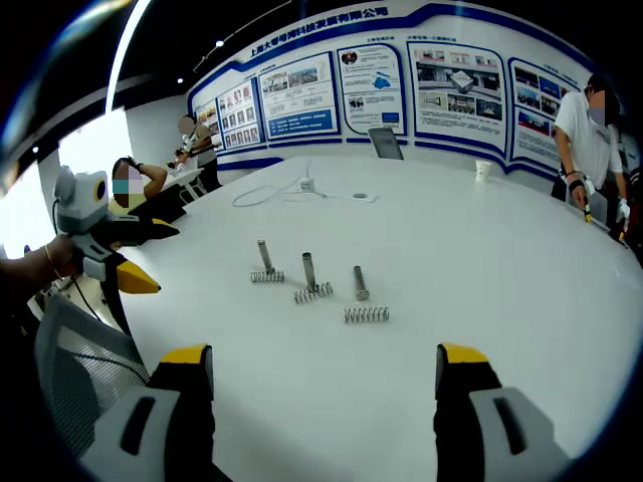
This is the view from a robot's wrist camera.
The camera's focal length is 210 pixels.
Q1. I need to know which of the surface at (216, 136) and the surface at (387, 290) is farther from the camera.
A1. The surface at (216, 136) is the farther one.

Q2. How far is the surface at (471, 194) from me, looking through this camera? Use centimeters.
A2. I'd estimate 54 centimeters.

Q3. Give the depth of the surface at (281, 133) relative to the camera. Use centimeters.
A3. About 256 centimeters from the camera.

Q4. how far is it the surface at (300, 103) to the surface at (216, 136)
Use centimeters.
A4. 209 centimeters or so.

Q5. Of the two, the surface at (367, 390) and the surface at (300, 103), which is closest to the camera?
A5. the surface at (367, 390)

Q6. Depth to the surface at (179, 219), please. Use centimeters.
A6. Looks like 62 centimeters.

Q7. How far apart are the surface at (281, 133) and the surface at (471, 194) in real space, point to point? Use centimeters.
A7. It comes to 269 centimeters.

